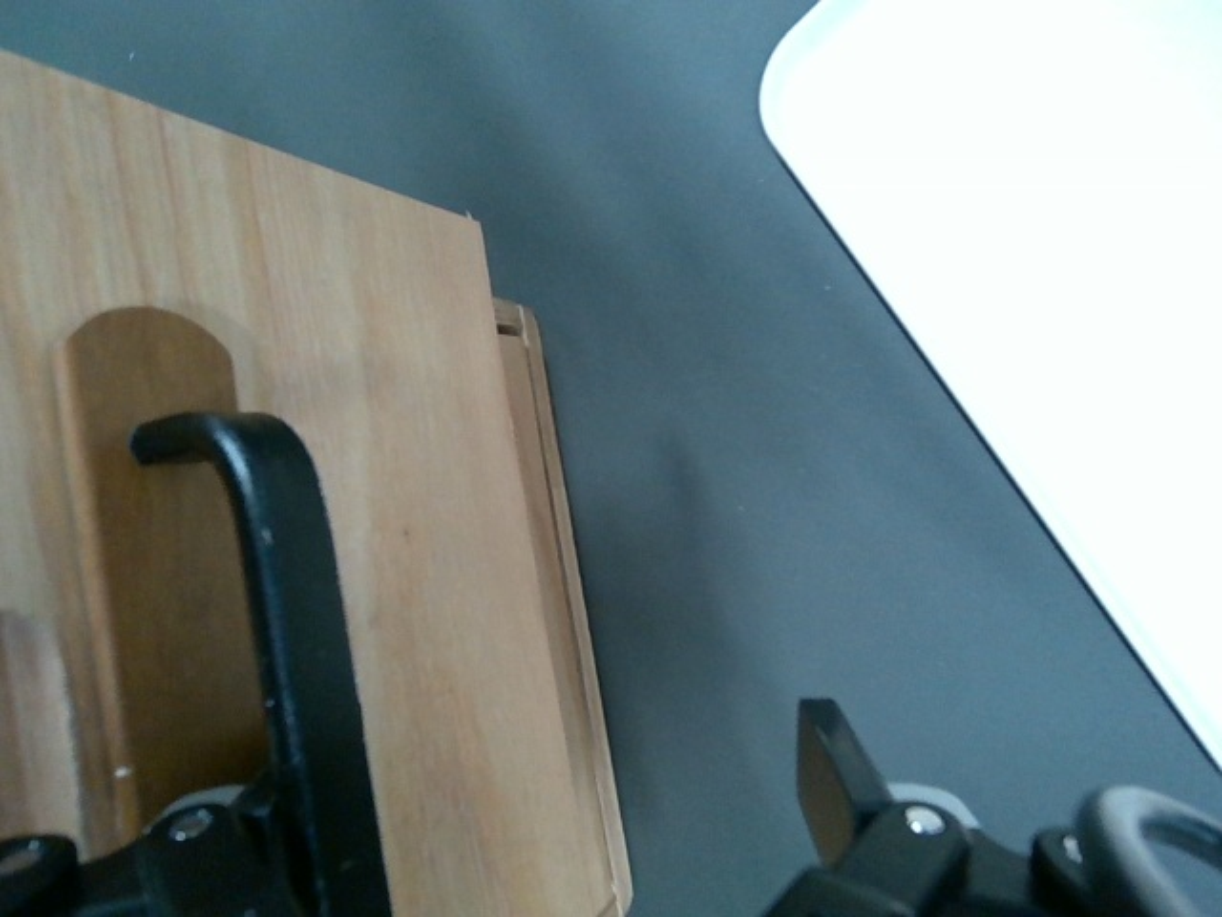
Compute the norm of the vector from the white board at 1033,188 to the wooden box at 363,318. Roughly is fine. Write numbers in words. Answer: Twenty-six centimetres.
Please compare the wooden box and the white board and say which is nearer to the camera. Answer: The wooden box.
